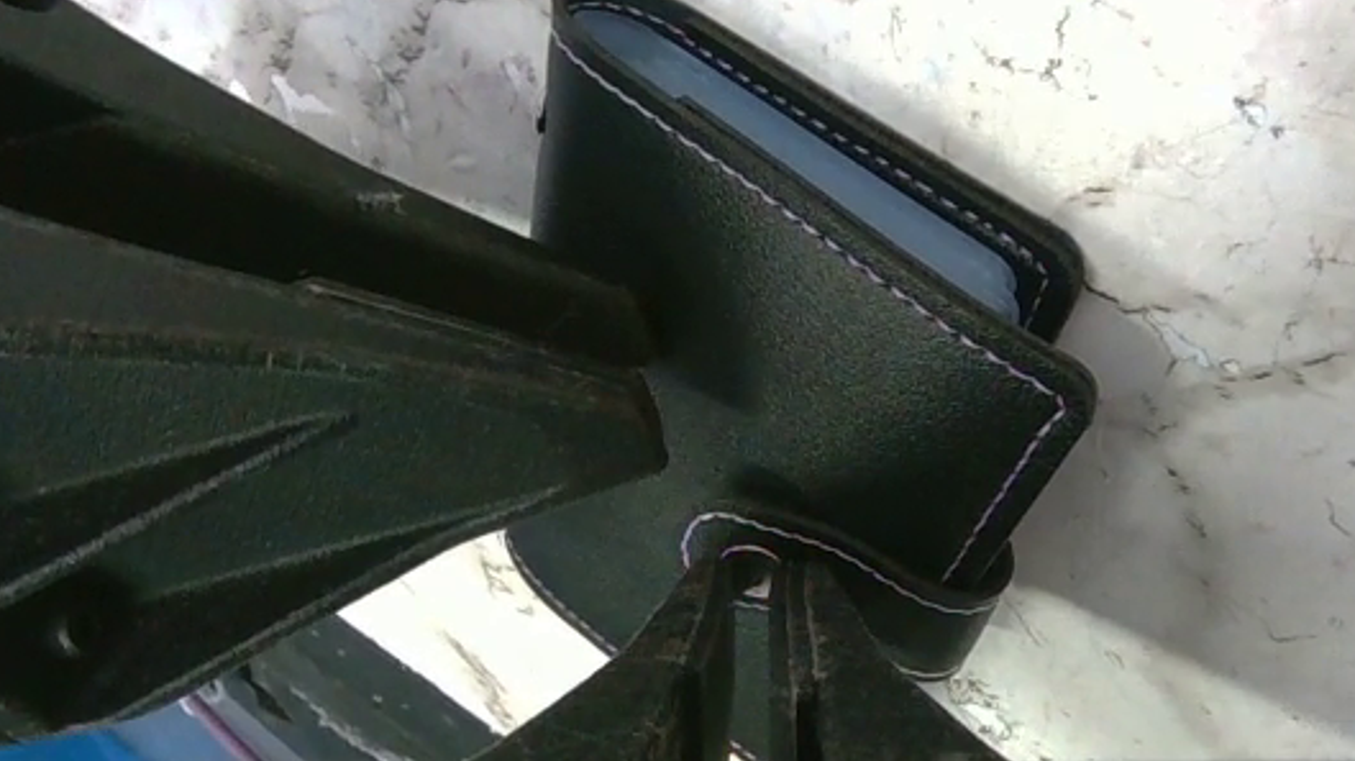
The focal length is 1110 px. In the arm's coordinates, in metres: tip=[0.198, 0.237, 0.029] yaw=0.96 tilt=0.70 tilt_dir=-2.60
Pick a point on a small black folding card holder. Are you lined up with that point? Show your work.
Small black folding card holder: pixel (874, 408)
Where the gripper would land if lowered straight down: (855, 497)
Offset right in the picture ≈ 0.012 m
Offset up in the picture ≈ 0.028 m
Picture right, in the arm's axes = (cos(yaw), sin(yaw)) = (cos(0.96), sin(0.96)) = (0.574, 0.819)
Picture up, in the arm's axes = (-sin(yaw), cos(yaw)) = (-0.819, 0.574)
Move = offset right × picture right + offset up × picture up = 0.012 × (0.574, 0.819) + 0.028 × (-0.819, 0.574) = (-0.016, 0.026) m
Goal = tip + move = (0.198, 0.237) + (-0.016, 0.026) = (0.182, 0.263) m
Distance to move = √((-0.016)² + 0.026²) = 0.031 m
Lined up (within 0.02 m)? 0.031 ≥ 0.02, so no
